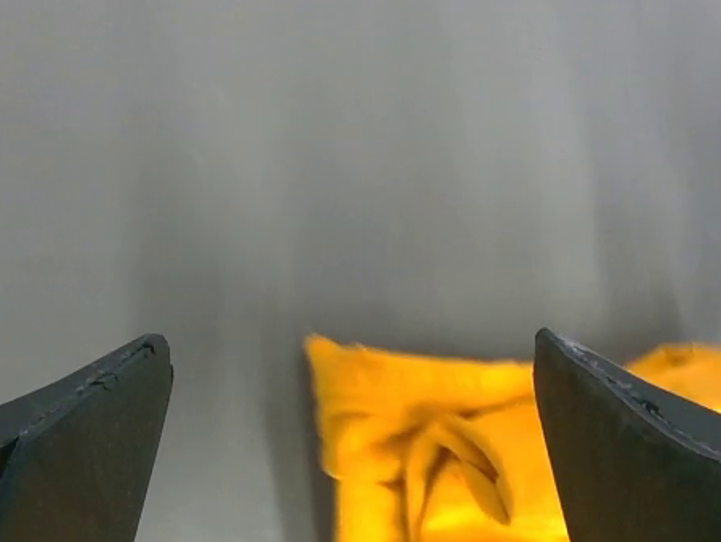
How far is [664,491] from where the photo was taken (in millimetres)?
87

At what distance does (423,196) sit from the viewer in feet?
0.817

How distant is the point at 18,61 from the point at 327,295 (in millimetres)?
128

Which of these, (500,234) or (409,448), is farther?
(500,234)

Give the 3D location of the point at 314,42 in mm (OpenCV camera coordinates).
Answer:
(-18, -88, 239)

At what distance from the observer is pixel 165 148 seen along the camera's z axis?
211mm

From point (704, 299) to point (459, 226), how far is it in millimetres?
140

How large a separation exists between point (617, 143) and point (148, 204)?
21.5 cm

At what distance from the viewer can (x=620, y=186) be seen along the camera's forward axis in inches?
11.52

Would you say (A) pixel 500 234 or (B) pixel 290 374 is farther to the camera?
(A) pixel 500 234

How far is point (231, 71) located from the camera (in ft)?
0.736

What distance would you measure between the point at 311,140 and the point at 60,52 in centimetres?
9.0

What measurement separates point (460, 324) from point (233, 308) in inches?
3.55

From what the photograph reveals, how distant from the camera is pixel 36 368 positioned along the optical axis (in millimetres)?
186

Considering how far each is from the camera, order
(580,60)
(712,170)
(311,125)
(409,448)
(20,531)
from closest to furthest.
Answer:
1. (20,531)
2. (409,448)
3. (311,125)
4. (580,60)
5. (712,170)

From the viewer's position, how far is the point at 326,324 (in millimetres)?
225

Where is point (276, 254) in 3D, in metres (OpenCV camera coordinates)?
(-0.030, -0.006, 0.221)

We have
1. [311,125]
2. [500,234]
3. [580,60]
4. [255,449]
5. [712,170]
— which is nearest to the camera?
[255,449]

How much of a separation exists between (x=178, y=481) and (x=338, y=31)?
0.175 metres

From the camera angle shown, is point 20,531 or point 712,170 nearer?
point 20,531

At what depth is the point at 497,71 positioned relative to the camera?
273 millimetres

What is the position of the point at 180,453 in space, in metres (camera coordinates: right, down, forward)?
(-0.058, 0.058, 0.199)

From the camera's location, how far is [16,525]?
0.267 ft
